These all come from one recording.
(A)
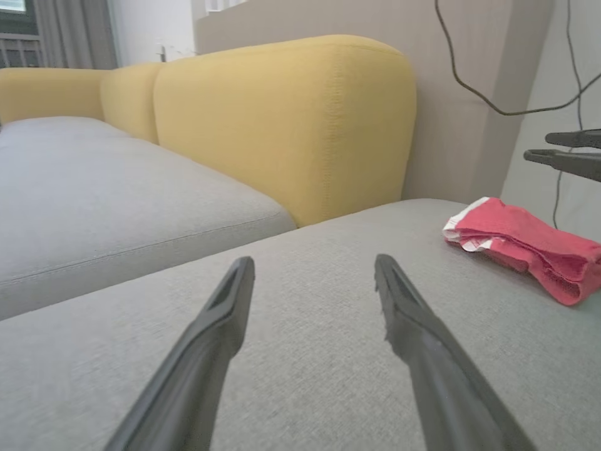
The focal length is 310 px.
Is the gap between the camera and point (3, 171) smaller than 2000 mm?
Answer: Yep.
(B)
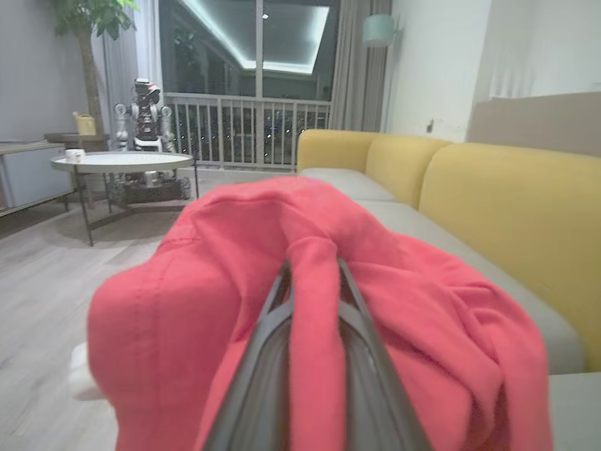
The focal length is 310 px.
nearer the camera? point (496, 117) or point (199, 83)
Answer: Point (496, 117).
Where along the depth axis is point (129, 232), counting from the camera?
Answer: About 1842 mm.
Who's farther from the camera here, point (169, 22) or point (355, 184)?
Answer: Point (169, 22).
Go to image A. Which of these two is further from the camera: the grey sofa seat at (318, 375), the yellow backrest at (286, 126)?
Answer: The yellow backrest.
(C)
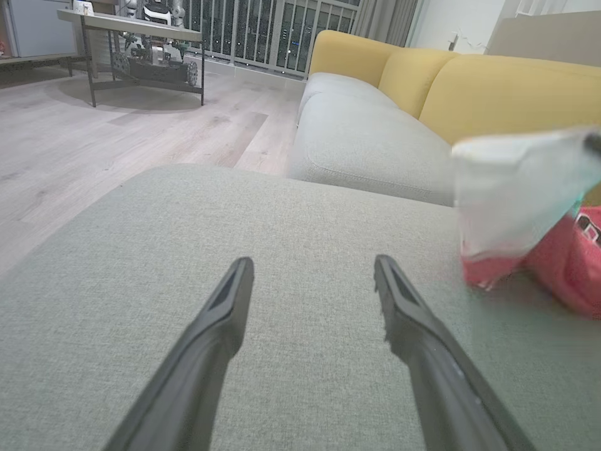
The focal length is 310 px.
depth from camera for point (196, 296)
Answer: About 254 mm.
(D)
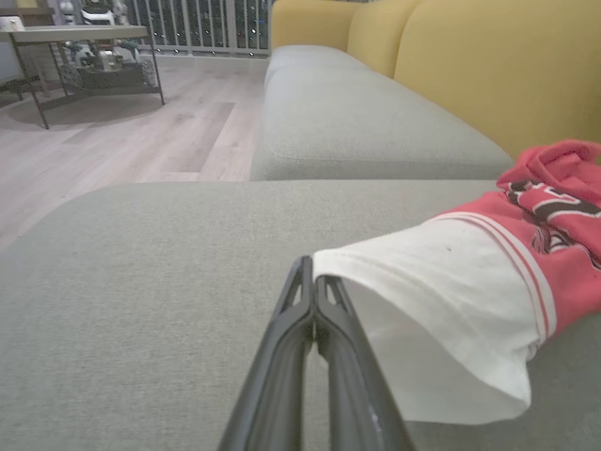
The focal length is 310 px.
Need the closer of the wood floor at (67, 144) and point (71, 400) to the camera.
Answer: Point (71, 400).
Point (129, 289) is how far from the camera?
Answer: About 240 mm.
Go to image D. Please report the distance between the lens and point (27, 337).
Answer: About 208 mm.
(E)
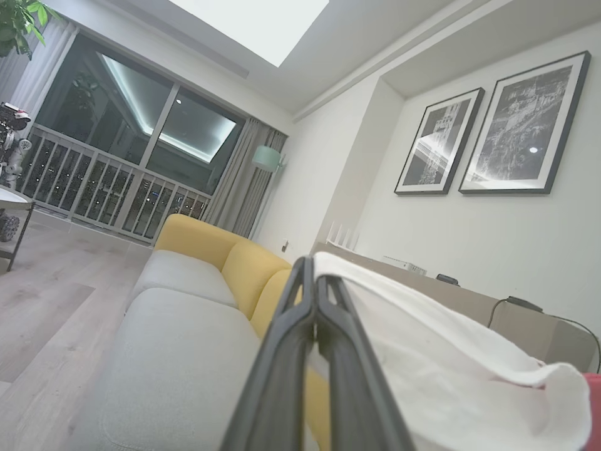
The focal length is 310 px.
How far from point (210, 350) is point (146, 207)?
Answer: About 2605 mm.
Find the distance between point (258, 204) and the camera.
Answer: About 3478 mm.
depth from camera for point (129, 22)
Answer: About 2752 mm.
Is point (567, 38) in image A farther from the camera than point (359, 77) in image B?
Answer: Nope.
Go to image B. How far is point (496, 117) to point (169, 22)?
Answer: About 3095 mm.
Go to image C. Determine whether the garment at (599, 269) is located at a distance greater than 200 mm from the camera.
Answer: Yep.
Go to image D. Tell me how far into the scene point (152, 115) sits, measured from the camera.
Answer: About 1740 mm.
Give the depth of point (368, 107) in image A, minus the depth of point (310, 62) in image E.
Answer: -2026 mm.
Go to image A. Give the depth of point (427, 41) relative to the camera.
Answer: About 623 mm.
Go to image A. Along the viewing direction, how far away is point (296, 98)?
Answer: About 591 mm.
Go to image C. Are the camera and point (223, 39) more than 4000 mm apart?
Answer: Nope.
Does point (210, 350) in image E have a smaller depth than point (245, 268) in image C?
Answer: Nope.
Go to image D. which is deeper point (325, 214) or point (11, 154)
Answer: Point (11, 154).
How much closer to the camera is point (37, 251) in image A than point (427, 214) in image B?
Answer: 972 mm.
